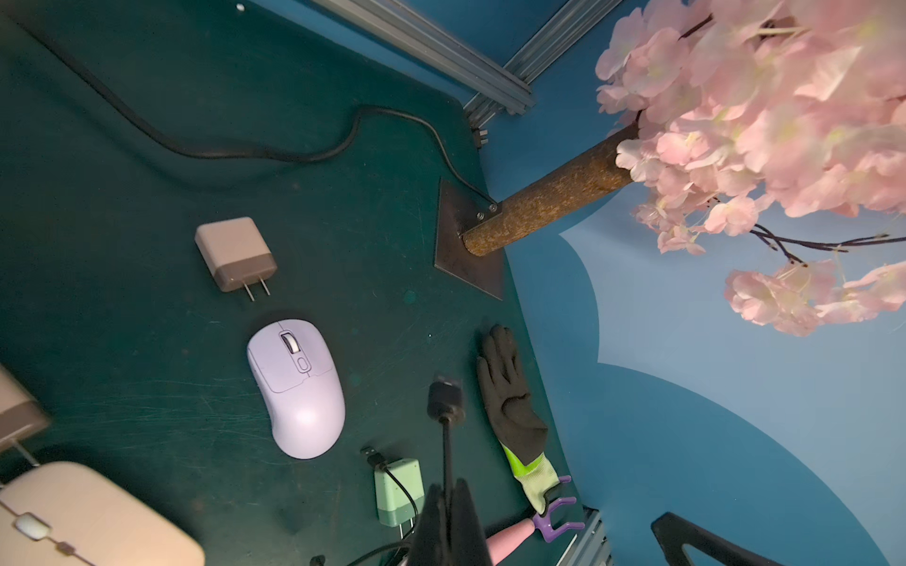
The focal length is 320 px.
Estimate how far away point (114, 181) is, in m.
0.23
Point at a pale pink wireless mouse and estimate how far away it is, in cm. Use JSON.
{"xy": [290, 360], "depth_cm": 25.2}
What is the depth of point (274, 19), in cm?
33.8
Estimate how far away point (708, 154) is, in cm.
16.3
